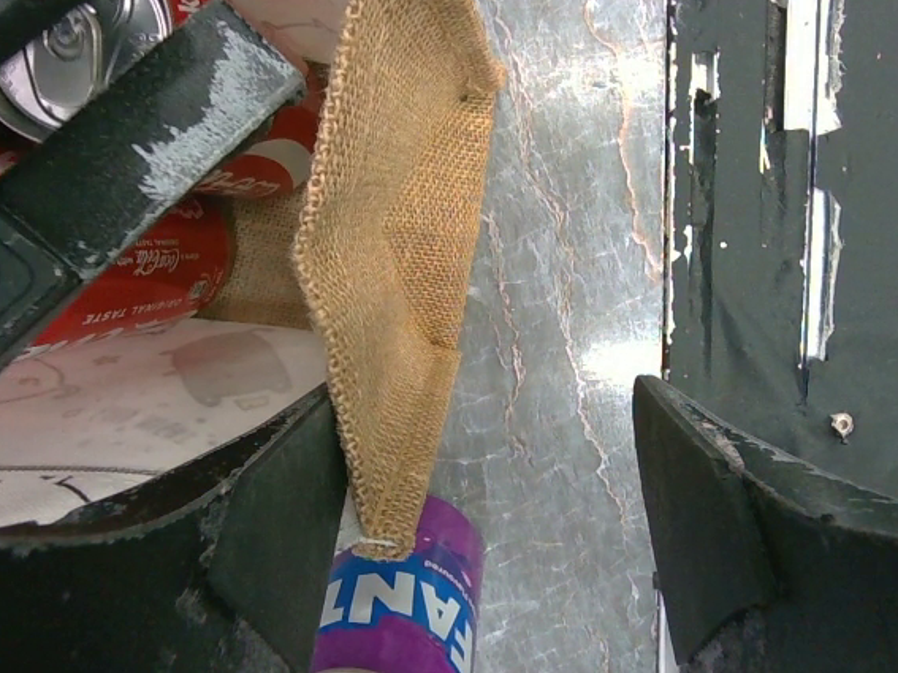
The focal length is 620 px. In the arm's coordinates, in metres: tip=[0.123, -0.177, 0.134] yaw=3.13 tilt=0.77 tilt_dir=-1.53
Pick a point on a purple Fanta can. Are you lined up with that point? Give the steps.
Purple Fanta can: pixel (399, 621)
Going straight down, the gripper lands at: (510, 321)
Error right in the image ~ -0.031 m
Error up in the image ~ -0.079 m
Image right, in the arm's axes = (cos(yaw), sin(yaw)) = (cos(3.13), sin(3.13)) = (-1.000, 0.012)
Image up, in the arm's axes = (-sin(yaw), cos(yaw)) = (-0.012, -1.000)
Move = error right * image right + error up * image up = -0.031 * (-1.000, 0.012) + (-0.079) * (-0.012, -1.000) = (0.032, 0.079) m
Target = tip + move = (0.123, -0.177) + (0.032, 0.079) = (0.155, -0.098) m
Distance to move = sqrt(0.032**2 + 0.079**2) = 0.085 m
Lined up (within 0.02 m)? 0.085 >= 0.02, so no
